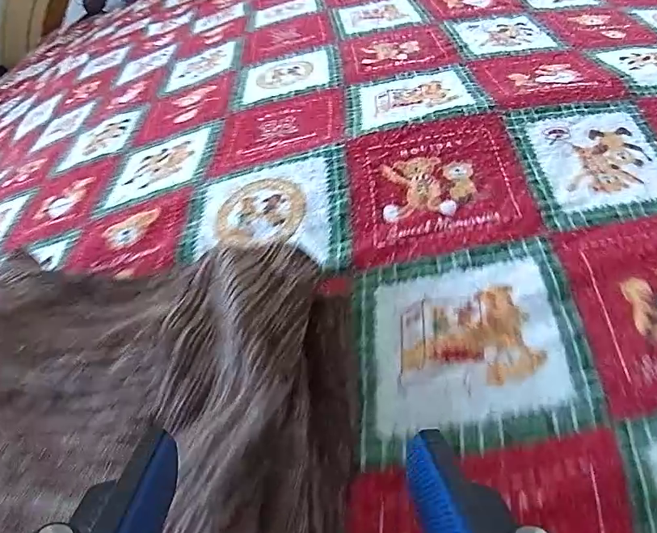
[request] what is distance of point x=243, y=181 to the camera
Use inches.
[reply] The depth of point x=243, y=181 is 11.2 in.
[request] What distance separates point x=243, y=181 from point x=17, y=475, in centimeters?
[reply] Between point x=243, y=181 and point x=17, y=475, the distance is 19.9 cm.
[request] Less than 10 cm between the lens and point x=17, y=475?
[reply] no
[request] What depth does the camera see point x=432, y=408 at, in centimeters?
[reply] Point x=432, y=408 lies at roughly 16.8 cm from the camera.
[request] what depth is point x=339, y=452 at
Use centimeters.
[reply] Measured from the camera, point x=339, y=452 is 16.1 cm away.
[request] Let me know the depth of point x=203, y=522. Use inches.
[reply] The distance between the lens and point x=203, y=522 is 5.0 in.
